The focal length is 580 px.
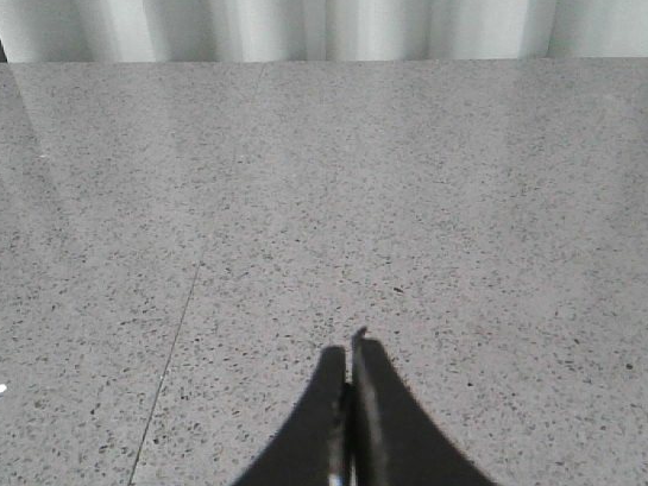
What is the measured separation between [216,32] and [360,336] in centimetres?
46.3

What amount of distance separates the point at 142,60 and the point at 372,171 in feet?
1.08

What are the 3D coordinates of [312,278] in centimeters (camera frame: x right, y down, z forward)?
(-0.7, 2.2, 35.7)

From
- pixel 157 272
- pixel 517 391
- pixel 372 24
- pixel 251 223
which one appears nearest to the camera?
pixel 517 391

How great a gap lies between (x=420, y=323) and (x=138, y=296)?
16.5 centimetres

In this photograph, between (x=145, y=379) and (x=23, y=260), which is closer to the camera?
(x=145, y=379)

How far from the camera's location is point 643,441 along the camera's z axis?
266mm

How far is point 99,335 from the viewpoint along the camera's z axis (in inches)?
12.86

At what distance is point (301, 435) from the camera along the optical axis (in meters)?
0.08

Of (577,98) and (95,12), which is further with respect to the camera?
(95,12)

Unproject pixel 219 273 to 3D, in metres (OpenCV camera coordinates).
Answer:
(-0.064, 0.019, 0.362)

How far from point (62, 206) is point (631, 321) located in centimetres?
37.7

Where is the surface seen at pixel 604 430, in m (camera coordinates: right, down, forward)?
(0.129, 0.086, 0.271)

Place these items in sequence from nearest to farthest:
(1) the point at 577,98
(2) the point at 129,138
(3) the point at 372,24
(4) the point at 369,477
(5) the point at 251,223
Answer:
1. (4) the point at 369,477
2. (5) the point at 251,223
3. (2) the point at 129,138
4. (1) the point at 577,98
5. (3) the point at 372,24

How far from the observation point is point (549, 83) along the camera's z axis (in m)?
0.57

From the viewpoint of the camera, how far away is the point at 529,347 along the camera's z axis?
310 mm

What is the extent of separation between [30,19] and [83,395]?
19.04 inches

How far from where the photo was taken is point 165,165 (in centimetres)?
46.5

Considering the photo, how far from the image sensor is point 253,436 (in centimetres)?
27.5

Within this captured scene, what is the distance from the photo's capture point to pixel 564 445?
0.27m

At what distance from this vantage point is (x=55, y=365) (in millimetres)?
312

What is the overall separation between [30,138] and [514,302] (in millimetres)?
415

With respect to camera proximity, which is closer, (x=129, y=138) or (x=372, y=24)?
(x=129, y=138)
